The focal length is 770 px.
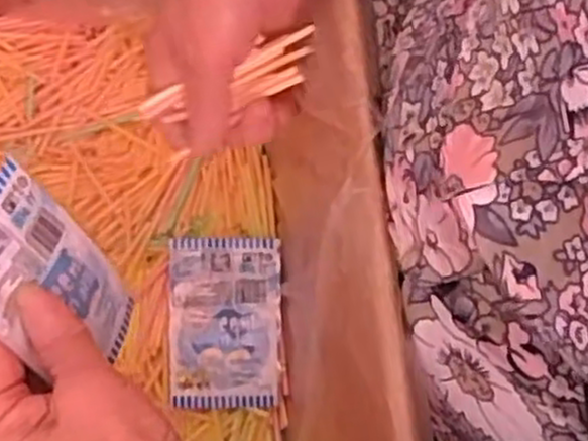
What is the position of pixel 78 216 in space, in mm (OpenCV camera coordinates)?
(-144, -3, 520)

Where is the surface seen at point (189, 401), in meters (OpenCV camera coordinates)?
(-0.066, 0.113, 0.486)

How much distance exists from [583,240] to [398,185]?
10.7 cm

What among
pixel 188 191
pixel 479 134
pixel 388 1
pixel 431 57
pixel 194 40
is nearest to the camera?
pixel 479 134

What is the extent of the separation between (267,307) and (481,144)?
263 millimetres

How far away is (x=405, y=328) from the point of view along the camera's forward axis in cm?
33.0

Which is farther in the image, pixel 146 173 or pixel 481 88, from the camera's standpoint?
pixel 146 173

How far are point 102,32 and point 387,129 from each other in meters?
0.27

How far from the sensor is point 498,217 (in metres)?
0.25

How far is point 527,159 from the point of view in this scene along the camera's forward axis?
0.779 feet

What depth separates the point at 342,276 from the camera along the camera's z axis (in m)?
0.34

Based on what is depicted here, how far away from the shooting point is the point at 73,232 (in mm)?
349

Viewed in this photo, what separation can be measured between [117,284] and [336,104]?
13.5 cm

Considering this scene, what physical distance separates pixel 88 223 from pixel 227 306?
4.41 inches

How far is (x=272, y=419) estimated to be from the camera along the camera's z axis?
0.49 metres

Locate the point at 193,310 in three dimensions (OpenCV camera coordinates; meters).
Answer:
(-0.064, 0.057, 0.492)

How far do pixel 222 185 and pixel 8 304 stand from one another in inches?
8.77

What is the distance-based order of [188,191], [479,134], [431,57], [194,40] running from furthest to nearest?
[188,191]
[194,40]
[431,57]
[479,134]

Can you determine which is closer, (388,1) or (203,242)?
(388,1)

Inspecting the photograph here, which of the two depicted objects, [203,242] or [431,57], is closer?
[431,57]

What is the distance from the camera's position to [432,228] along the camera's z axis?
0.996ft

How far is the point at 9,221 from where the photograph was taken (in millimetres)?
319

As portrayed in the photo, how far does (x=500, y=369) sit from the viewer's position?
291 mm
